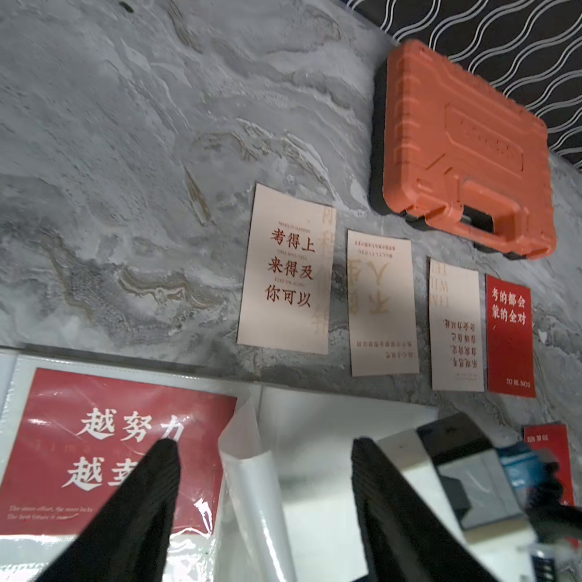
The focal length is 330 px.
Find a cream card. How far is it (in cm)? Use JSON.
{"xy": [292, 229], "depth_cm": 32.8}
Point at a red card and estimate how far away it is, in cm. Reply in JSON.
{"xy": [509, 318], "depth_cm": 45.0}
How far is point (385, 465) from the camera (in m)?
0.08
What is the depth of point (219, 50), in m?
0.33
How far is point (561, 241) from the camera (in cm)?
54.2
